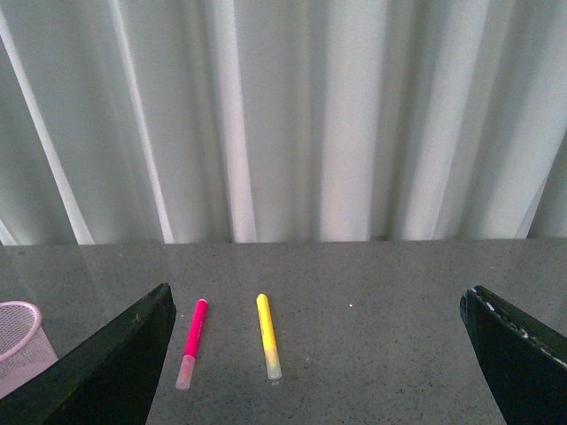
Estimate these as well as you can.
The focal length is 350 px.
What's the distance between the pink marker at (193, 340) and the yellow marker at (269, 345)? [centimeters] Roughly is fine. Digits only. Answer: 10
